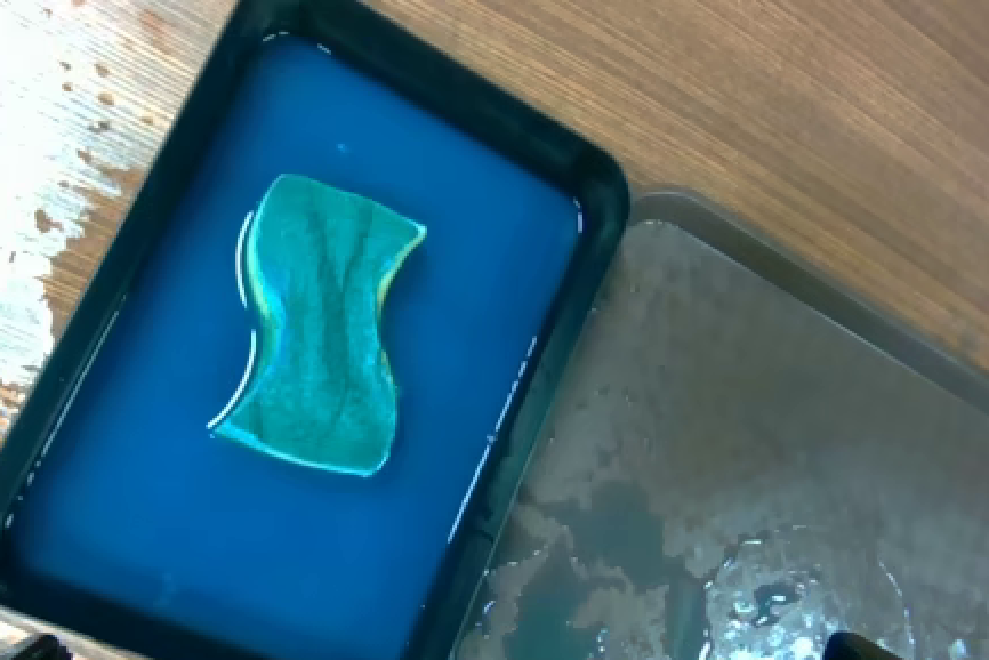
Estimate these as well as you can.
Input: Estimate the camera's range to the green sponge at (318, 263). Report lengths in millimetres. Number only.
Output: 301
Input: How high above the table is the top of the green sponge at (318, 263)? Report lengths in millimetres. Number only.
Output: 33
